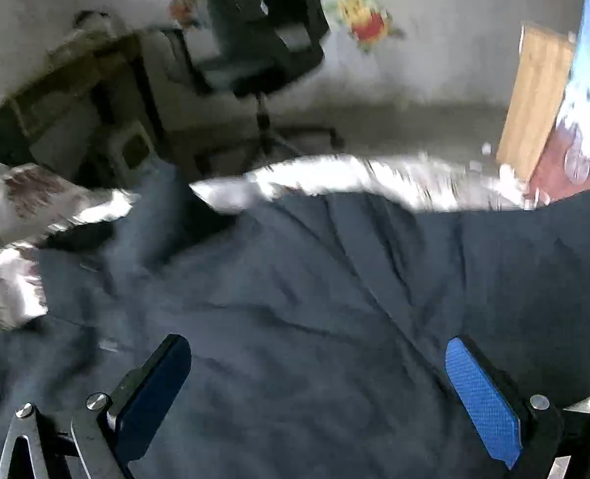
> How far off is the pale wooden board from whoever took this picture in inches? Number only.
31.5
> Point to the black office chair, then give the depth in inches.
(x=264, y=27), 26.1 inches
